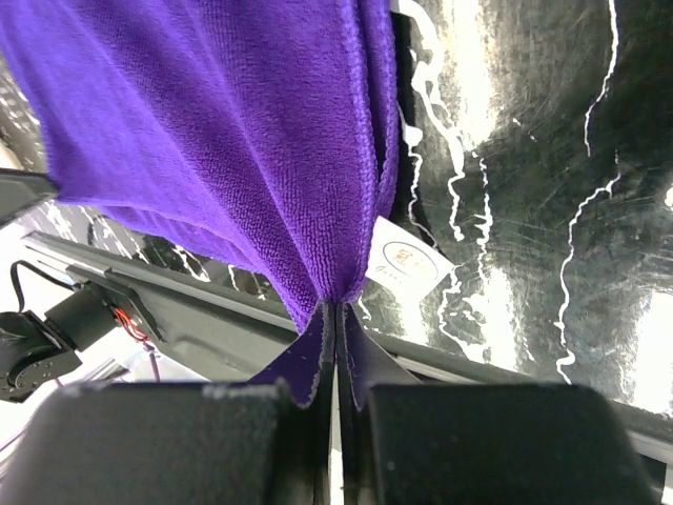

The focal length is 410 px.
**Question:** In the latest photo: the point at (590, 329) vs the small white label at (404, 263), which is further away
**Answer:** small white label at (404, 263)

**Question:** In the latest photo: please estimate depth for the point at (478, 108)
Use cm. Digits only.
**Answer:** 11.5

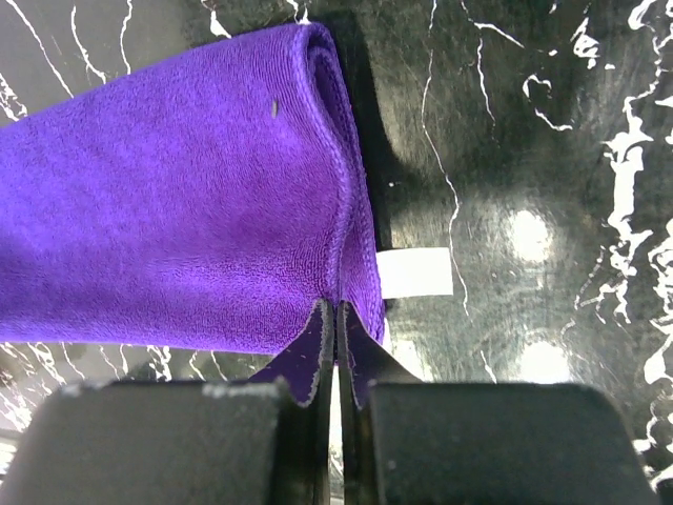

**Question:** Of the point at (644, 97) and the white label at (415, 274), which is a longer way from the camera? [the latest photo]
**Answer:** white label at (415, 274)

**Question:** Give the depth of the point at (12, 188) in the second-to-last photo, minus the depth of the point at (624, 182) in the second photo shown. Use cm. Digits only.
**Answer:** 13.4

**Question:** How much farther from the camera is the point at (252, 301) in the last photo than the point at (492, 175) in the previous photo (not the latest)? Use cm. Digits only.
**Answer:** 6.2

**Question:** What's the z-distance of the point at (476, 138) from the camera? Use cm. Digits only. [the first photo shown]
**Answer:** 12.1

